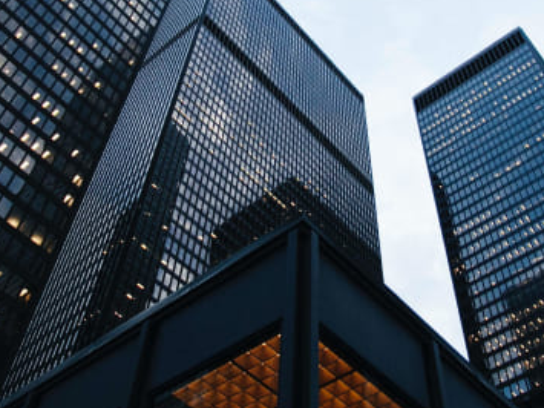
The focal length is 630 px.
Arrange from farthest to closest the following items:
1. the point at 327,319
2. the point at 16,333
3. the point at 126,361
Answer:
the point at 16,333
the point at 126,361
the point at 327,319

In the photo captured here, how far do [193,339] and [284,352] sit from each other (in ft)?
10.2

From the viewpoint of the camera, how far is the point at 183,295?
17.0 m

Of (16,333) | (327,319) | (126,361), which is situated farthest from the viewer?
(16,333)

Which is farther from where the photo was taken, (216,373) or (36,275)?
(36,275)

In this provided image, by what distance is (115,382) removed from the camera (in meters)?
17.4

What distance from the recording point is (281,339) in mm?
14279

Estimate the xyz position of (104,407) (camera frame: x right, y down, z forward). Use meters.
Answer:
(-4.29, 5.19, 17.24)

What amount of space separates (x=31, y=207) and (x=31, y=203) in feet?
1.93

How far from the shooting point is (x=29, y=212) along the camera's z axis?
76.5 m

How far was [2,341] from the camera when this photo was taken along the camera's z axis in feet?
220

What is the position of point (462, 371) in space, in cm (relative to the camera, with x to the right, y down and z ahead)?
(560, 486, 1898)

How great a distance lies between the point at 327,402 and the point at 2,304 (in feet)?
203

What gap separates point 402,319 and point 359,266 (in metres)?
2.10

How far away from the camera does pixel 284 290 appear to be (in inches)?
588

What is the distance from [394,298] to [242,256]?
4.34m

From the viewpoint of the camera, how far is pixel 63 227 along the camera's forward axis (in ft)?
260

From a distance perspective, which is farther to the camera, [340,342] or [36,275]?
[36,275]

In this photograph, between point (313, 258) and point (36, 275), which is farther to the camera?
point (36, 275)

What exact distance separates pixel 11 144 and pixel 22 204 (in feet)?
26.3

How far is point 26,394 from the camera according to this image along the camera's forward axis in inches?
793

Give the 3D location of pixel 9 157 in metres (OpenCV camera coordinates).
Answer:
(-31.42, -5.84, 77.56)

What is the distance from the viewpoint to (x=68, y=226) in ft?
263
